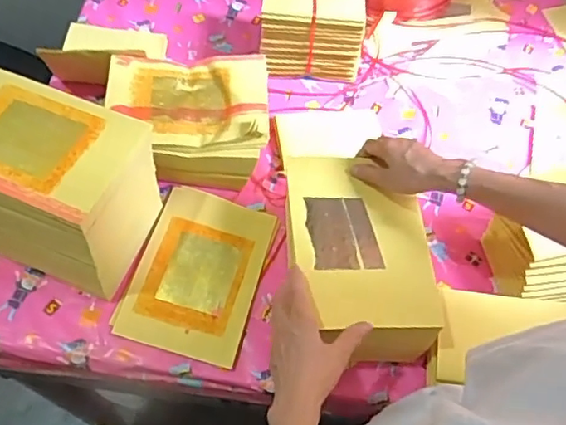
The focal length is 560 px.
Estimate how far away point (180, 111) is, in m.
0.788
